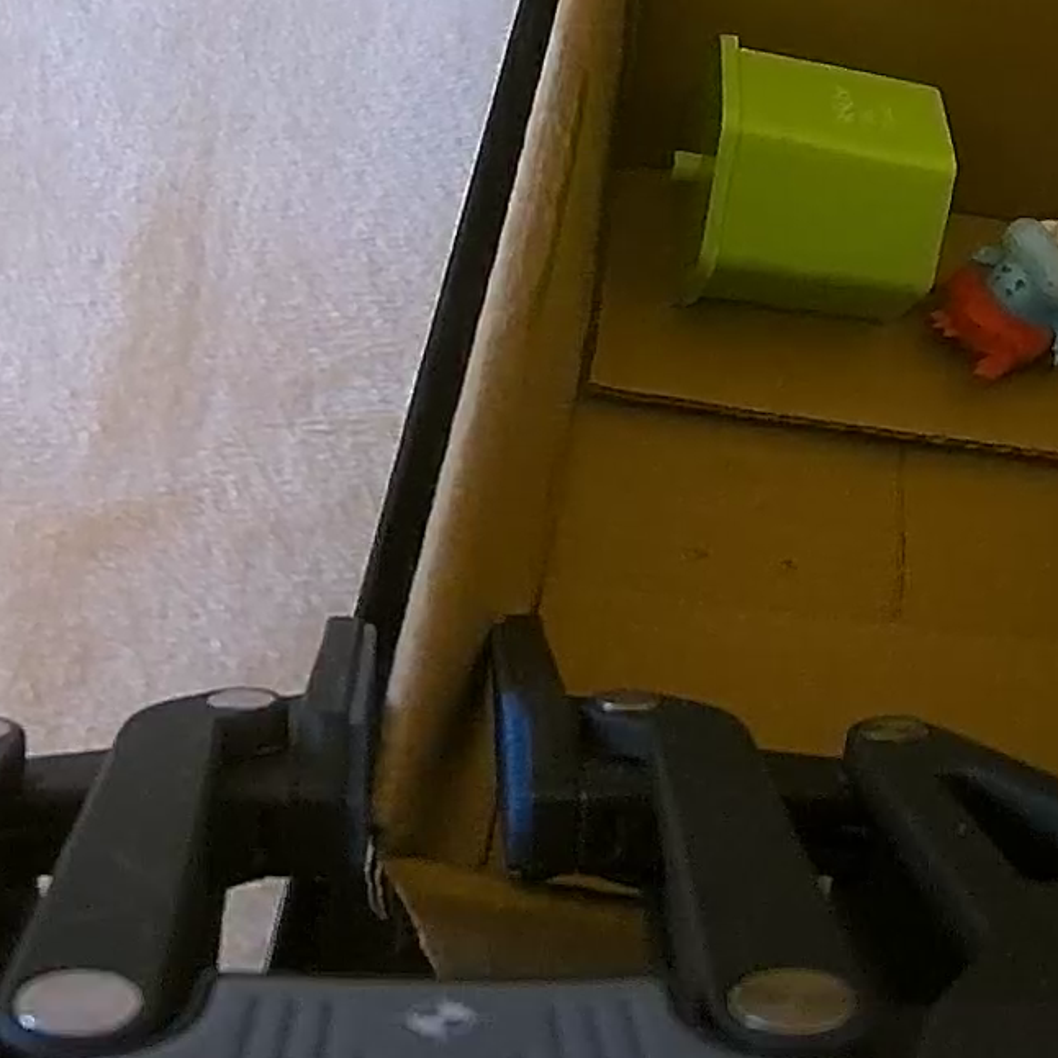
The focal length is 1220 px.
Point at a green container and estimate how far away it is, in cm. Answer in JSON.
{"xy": [831, 172], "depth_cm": 22.4}
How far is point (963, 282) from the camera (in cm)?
24.0
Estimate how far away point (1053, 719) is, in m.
0.196
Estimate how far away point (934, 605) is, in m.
0.217
